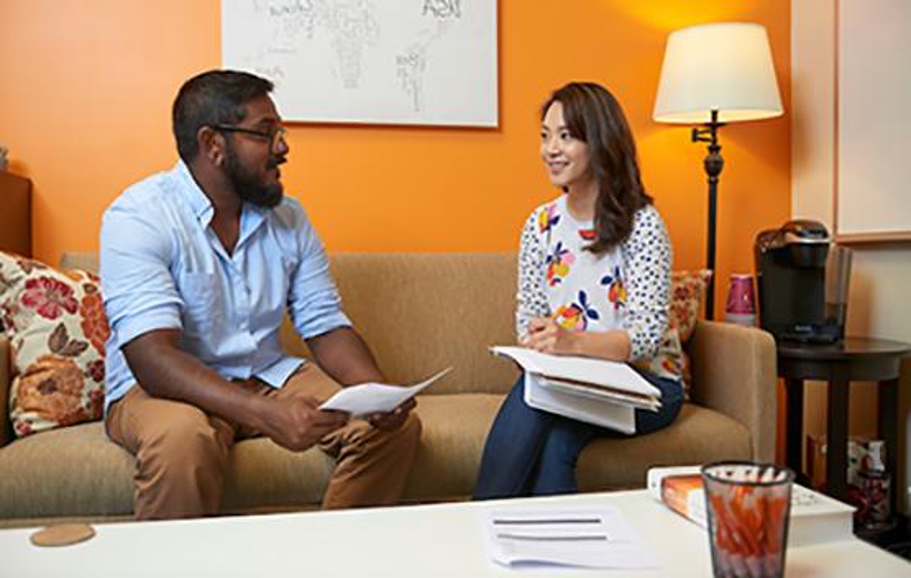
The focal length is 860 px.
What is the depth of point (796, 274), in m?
2.430
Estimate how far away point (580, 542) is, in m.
1.048
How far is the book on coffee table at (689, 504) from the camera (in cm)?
112.7
